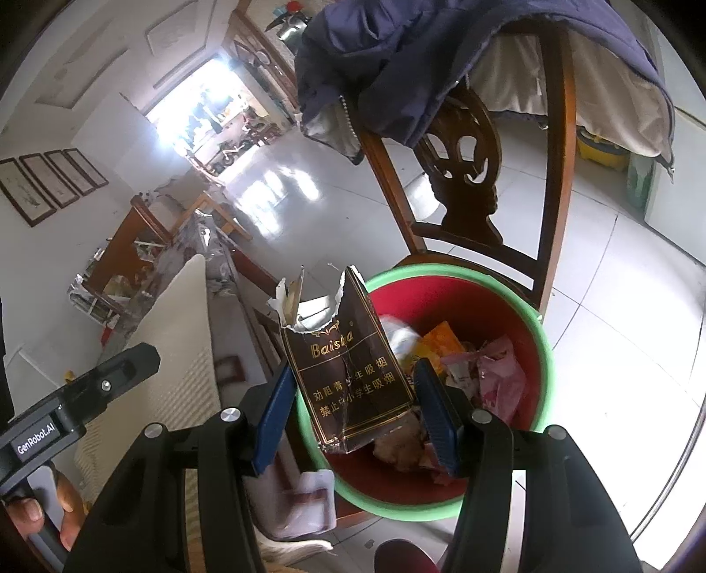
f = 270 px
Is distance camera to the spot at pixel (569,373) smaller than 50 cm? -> No
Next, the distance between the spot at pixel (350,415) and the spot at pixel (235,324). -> 23.4 cm
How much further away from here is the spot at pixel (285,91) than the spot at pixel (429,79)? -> 304.6 cm
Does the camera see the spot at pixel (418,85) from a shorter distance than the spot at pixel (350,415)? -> No
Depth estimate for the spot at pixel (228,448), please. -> 6.1 cm
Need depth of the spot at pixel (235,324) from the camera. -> 30.3 cm
